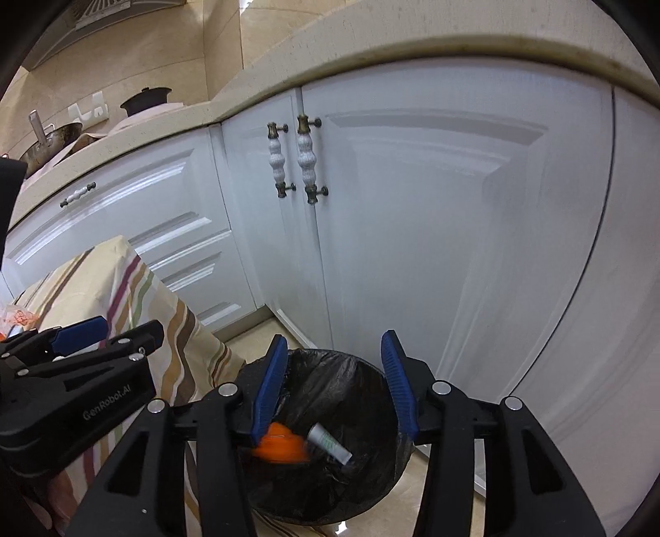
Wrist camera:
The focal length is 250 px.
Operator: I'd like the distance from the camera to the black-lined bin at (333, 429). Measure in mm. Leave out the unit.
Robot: 359
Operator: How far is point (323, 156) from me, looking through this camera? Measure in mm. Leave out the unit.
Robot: 296
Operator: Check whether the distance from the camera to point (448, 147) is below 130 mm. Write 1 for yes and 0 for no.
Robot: 0
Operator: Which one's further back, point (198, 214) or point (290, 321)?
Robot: point (290, 321)
